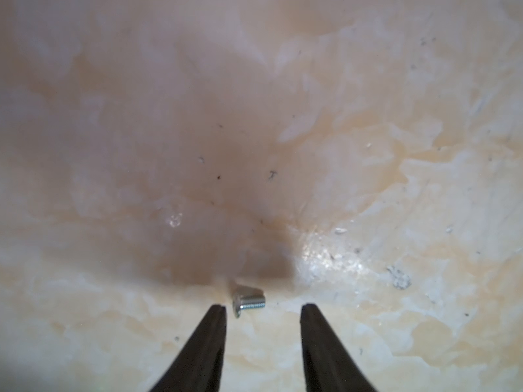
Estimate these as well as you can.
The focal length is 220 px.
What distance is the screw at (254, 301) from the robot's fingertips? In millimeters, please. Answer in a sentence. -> The gap between the jaw tips and the screw at (254, 301) is about 17 mm.
